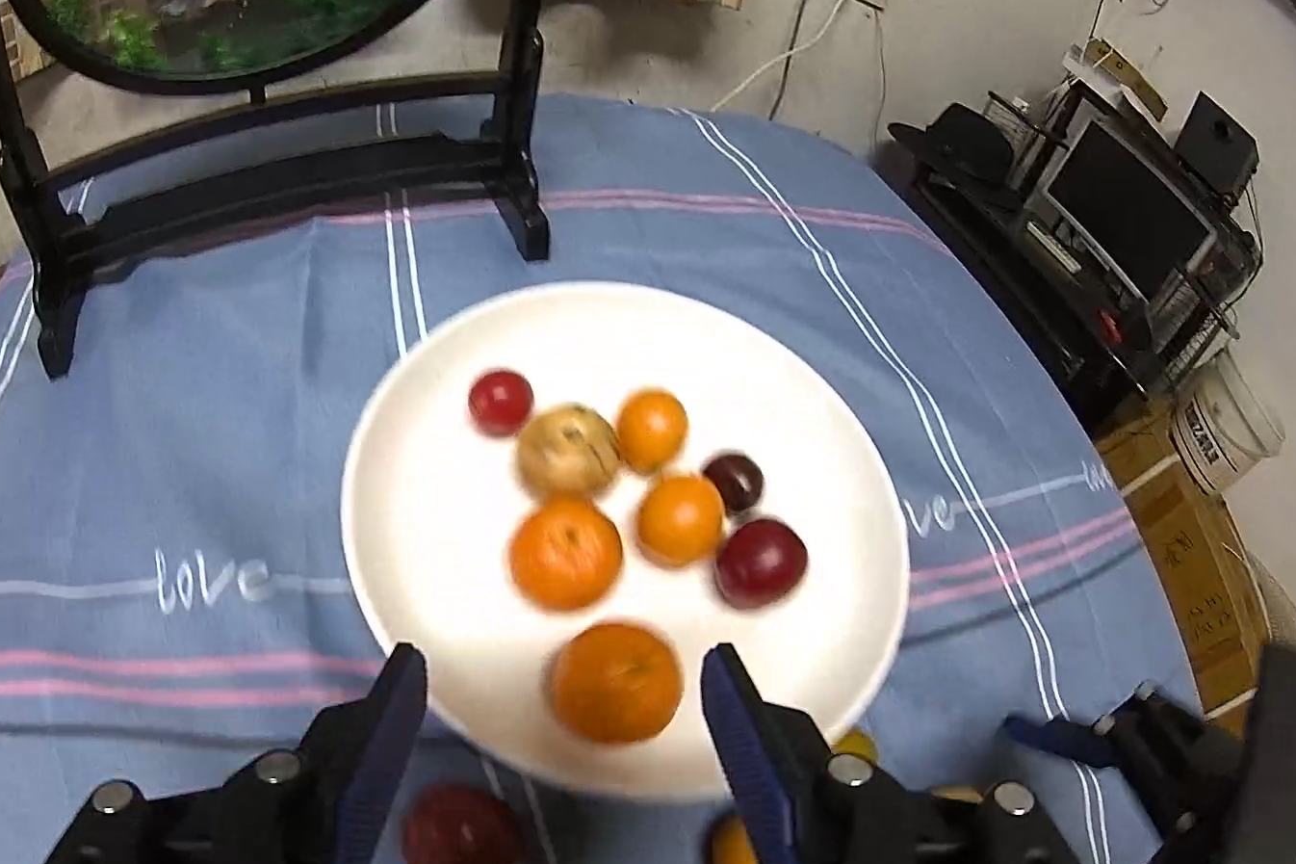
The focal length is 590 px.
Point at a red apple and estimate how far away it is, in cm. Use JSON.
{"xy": [459, 836], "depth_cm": 16.5}
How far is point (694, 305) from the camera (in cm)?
30.9
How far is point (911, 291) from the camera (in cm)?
40.1
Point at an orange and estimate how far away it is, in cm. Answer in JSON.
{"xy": [616, 682], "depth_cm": 19.0}
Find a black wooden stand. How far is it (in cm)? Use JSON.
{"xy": [273, 170], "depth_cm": 31.3}
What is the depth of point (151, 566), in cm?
22.1
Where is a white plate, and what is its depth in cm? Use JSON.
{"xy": [417, 488], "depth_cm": 25.0}
